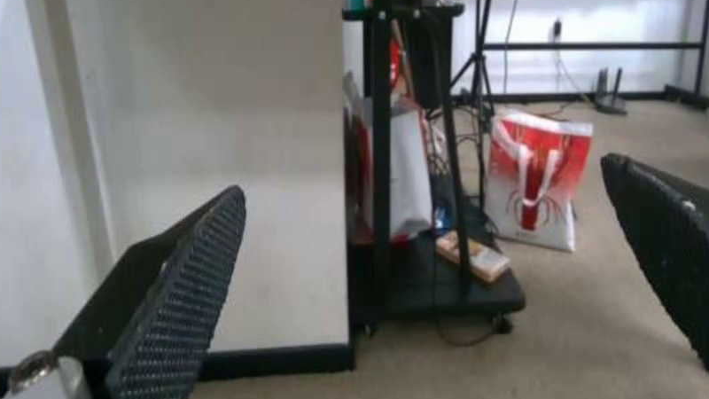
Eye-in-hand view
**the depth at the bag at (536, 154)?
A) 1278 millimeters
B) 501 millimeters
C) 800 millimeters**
A)

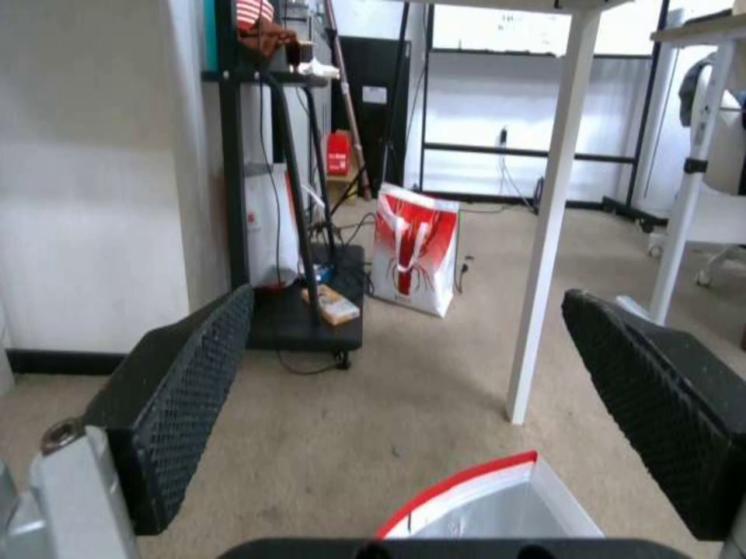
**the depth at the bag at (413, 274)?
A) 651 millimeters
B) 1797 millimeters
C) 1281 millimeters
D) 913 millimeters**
C)

